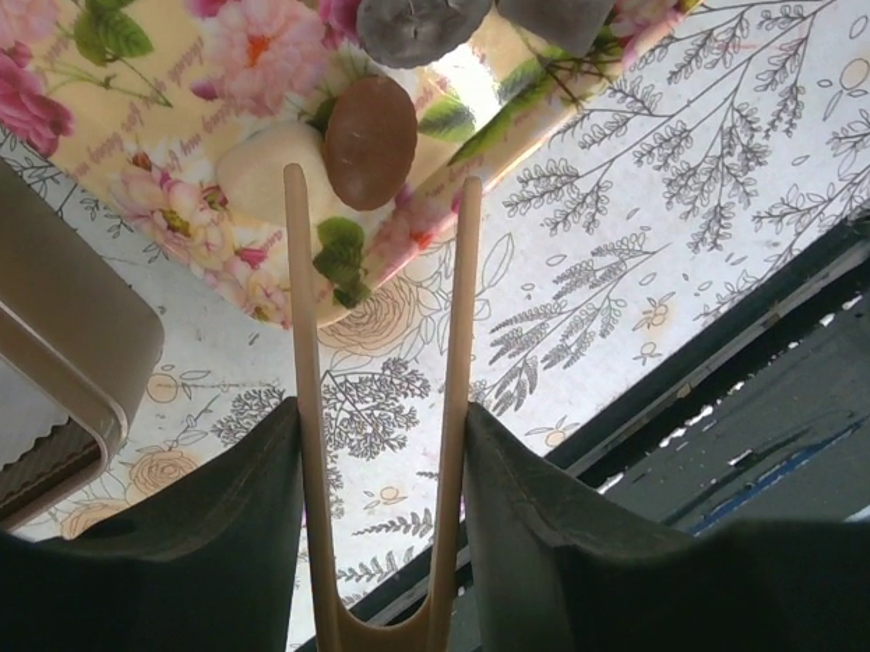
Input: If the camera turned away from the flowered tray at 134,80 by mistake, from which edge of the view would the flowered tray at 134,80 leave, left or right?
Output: left
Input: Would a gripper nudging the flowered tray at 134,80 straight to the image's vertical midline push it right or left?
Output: right
